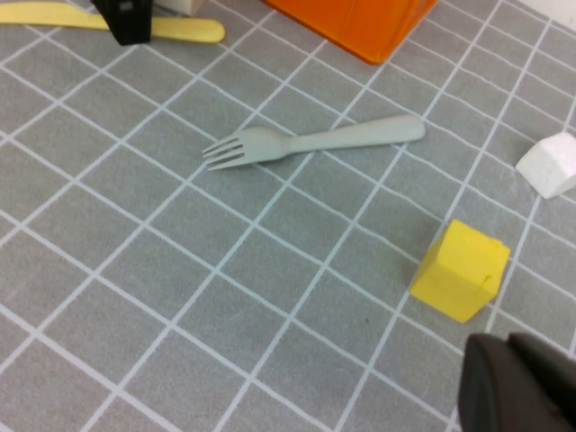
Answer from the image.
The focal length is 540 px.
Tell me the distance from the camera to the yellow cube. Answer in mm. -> 284
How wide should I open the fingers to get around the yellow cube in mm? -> 42
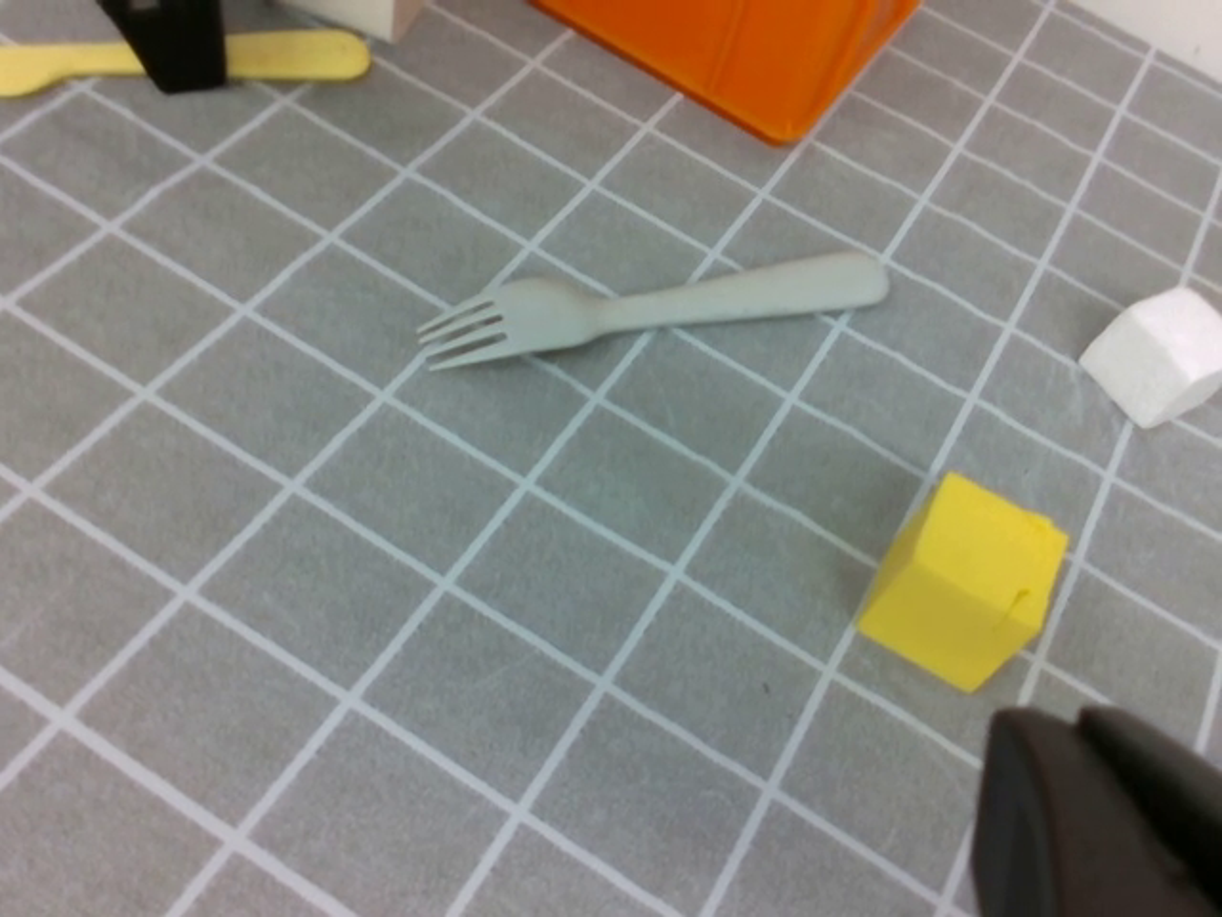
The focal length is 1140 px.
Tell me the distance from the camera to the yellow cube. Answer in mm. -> 285
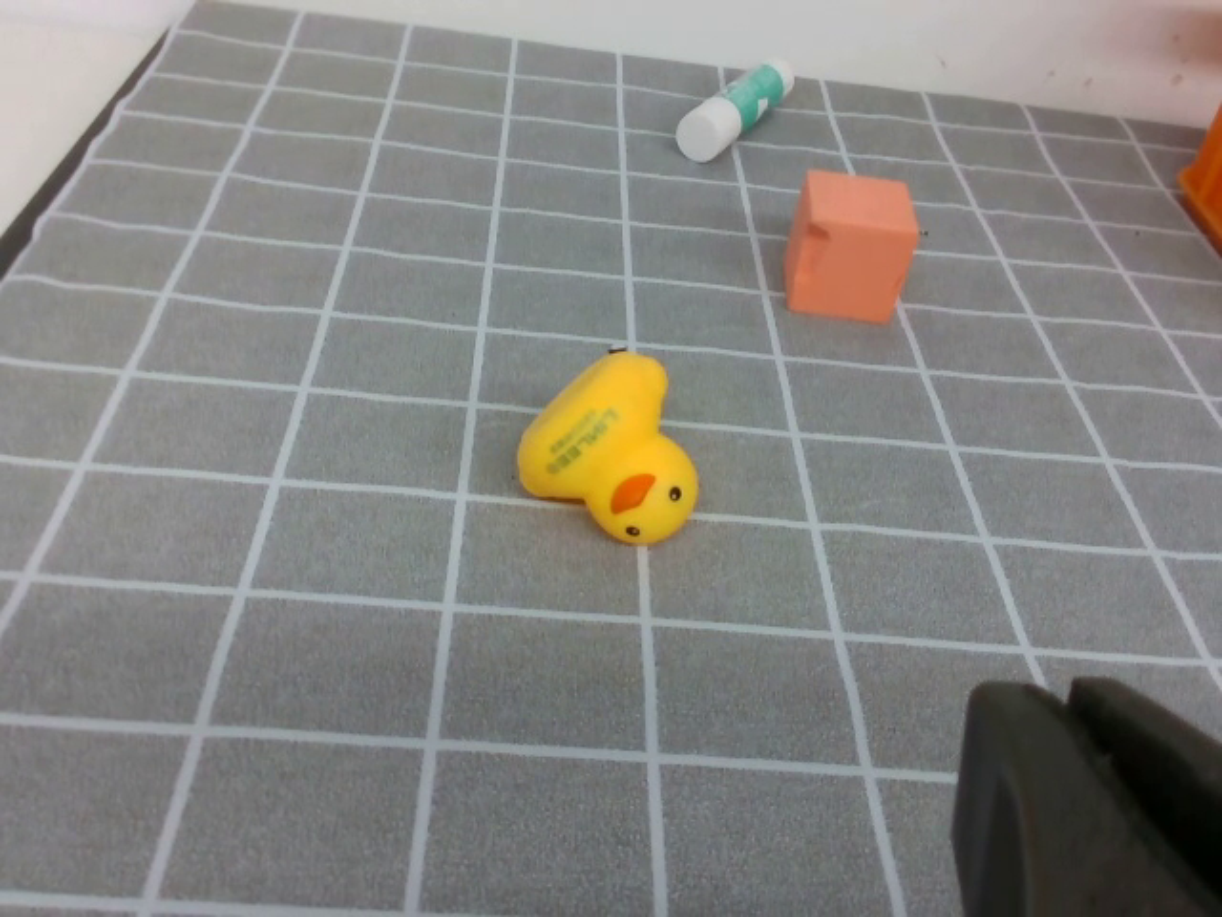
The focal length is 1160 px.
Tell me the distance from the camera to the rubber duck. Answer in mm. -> 298
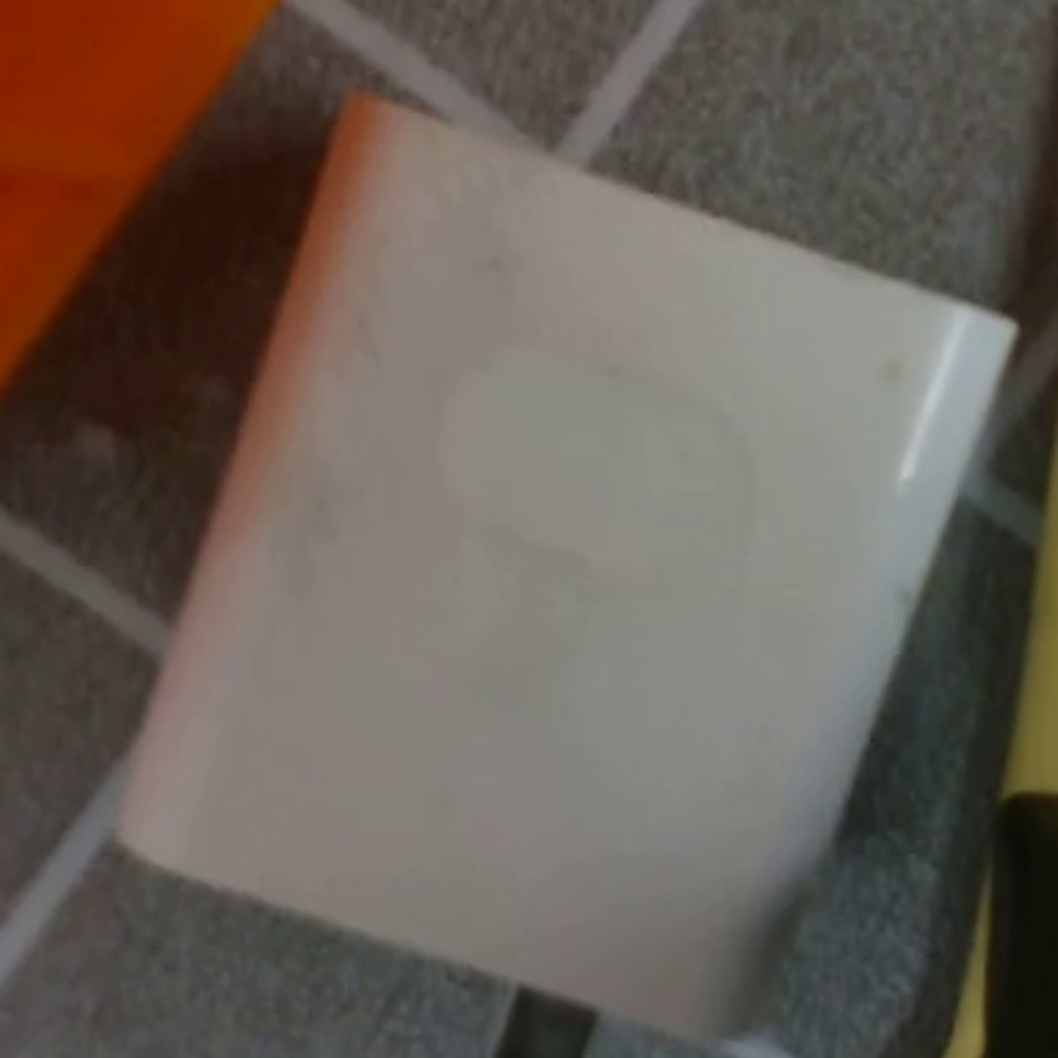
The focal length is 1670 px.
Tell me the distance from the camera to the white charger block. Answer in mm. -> 104
